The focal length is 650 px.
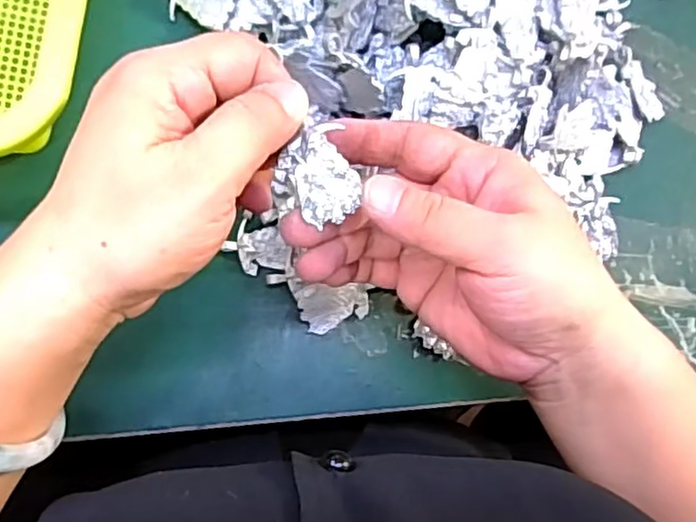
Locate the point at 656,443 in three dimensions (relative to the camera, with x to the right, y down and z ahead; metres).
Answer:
(0.120, 0.072, 0.245)

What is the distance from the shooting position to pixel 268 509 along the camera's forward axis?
18.5cm

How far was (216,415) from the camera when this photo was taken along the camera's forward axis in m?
0.304

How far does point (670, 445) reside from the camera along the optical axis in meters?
0.245

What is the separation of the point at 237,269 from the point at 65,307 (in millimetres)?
127

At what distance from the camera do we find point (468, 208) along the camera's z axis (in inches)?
8.96

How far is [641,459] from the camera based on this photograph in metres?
0.247

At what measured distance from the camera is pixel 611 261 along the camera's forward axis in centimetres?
34.4

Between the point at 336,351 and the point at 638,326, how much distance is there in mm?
139

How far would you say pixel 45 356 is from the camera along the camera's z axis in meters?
0.202

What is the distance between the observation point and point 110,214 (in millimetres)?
193

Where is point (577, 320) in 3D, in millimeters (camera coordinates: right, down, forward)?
(82, 23, 230)

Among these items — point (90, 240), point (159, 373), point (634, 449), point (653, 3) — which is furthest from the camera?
point (653, 3)

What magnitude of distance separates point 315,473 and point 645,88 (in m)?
0.281

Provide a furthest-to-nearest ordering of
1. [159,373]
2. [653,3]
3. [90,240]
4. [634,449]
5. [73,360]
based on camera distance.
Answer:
[653,3] → [159,373] → [634,449] → [73,360] → [90,240]

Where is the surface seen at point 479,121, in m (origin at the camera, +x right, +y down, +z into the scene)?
(0.060, -0.062, 0.311)

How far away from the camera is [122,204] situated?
0.193m

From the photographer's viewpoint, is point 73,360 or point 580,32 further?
point 580,32

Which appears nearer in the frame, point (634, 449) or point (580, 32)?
point (634, 449)

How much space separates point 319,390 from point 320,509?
128 millimetres

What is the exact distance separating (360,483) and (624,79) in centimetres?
26.6

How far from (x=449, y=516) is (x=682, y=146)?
270mm

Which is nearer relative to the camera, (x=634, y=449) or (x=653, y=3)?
(x=634, y=449)
